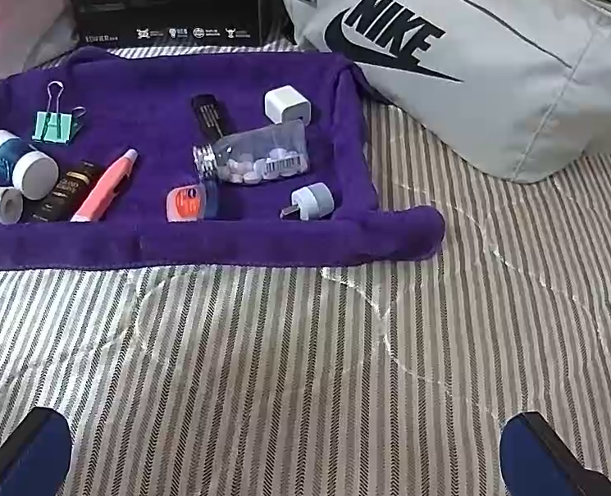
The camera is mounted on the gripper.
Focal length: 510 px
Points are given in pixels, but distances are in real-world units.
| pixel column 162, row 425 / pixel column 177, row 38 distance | 16.2 inches. |
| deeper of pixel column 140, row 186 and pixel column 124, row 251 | Pixel column 140, row 186. |
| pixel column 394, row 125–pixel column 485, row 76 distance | 4.2 inches. |
